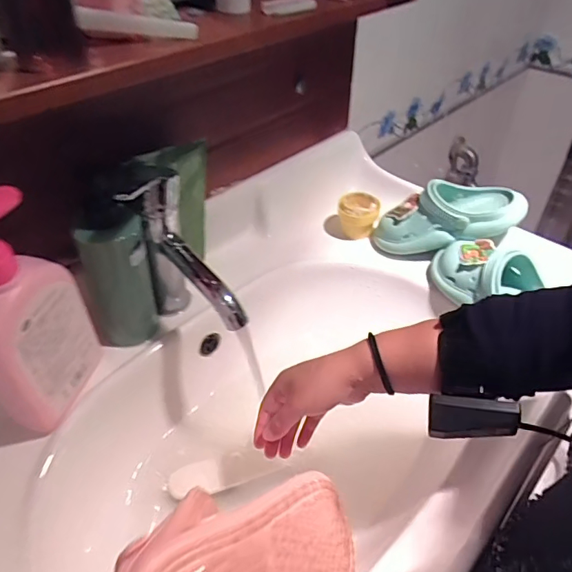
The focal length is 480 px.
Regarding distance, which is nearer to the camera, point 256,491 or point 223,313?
point 223,313

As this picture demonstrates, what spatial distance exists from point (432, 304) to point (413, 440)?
18.0 cm

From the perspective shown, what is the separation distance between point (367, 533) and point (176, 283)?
13.35 inches

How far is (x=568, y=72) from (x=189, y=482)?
4.804ft

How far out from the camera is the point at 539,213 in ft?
5.776

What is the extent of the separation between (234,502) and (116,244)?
12.14 inches

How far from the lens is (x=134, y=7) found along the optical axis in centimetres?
38.0

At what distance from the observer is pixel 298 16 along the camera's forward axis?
45.1 centimetres

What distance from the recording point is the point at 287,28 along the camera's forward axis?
452 millimetres

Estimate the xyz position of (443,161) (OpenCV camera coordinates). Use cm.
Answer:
(42.6, -33.6, 128.7)

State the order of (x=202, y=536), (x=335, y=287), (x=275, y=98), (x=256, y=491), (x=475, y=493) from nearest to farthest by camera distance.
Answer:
1. (x=202, y=536)
2. (x=475, y=493)
3. (x=256, y=491)
4. (x=275, y=98)
5. (x=335, y=287)

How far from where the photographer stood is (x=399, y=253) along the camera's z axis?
68.9cm

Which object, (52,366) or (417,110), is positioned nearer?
(52,366)

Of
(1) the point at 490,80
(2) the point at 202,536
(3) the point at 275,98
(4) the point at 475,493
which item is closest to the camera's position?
(2) the point at 202,536

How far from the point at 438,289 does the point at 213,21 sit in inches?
16.38

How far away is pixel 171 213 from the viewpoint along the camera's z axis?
48.3 cm

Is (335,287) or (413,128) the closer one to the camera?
(335,287)

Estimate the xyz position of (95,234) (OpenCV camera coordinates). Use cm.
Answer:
(-17.5, -4.7, 43.7)

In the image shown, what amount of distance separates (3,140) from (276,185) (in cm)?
35.5

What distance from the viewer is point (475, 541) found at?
35.4 centimetres

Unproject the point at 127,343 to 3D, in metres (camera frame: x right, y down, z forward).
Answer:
(-0.177, 0.065, 0.534)

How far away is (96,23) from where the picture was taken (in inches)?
13.77

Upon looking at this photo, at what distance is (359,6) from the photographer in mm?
534
